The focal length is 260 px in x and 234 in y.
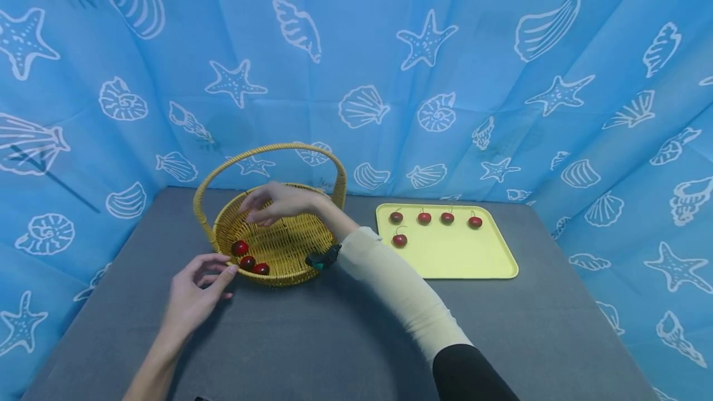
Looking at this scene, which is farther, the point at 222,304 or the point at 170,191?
the point at 170,191

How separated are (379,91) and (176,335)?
528mm

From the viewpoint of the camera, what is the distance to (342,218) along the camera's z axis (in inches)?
16.42

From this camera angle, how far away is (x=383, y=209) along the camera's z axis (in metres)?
0.684

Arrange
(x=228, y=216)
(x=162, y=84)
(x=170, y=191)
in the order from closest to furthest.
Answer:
(x=162, y=84), (x=228, y=216), (x=170, y=191)

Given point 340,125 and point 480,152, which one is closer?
point 340,125

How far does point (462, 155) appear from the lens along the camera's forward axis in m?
0.608

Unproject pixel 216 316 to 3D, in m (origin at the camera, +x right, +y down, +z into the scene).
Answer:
(-0.245, 0.236, 0.479)

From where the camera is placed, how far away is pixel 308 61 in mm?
437

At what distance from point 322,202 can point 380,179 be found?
0.858 ft

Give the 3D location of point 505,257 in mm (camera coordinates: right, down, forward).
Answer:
(345, 146, 596)

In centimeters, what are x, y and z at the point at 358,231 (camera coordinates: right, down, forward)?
(1.0, 5.3, 39.9)

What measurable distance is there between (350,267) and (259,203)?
232 millimetres

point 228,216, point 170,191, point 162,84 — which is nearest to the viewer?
point 162,84

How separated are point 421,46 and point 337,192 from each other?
0.314 meters

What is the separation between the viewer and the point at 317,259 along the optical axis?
0.432 m

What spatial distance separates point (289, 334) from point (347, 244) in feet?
0.759

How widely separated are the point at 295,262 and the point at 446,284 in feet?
1.060

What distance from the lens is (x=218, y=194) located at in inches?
28.54

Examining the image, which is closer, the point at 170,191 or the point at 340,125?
the point at 340,125

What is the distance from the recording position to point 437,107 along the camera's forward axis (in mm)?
511

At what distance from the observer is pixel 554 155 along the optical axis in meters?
0.607

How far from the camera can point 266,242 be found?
0.585 meters
